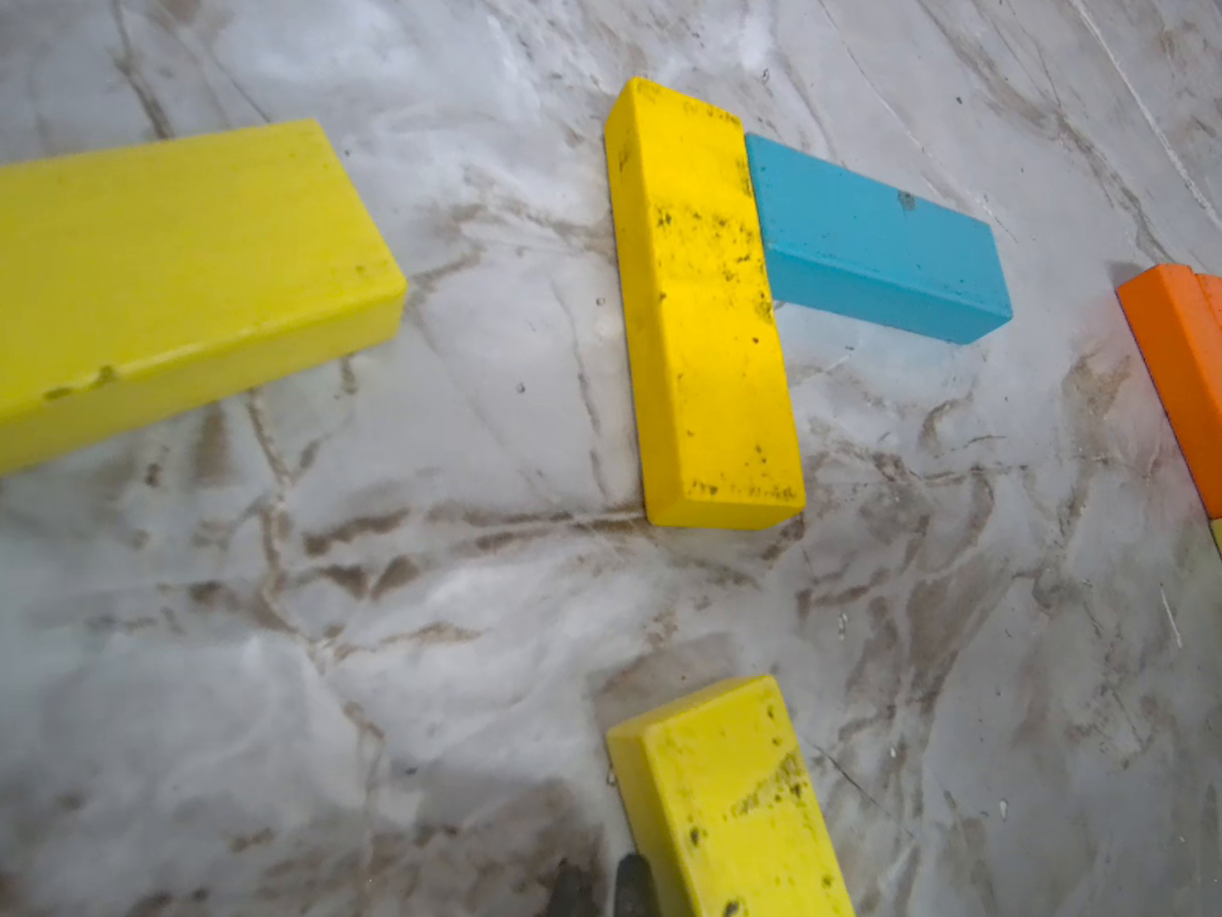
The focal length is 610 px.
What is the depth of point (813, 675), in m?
0.130
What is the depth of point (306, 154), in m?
0.095
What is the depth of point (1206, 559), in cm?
21.7
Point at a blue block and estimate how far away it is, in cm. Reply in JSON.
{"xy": [873, 255], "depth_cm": 15.0}
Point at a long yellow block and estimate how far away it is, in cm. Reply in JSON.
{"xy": [727, 823], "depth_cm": 9.7}
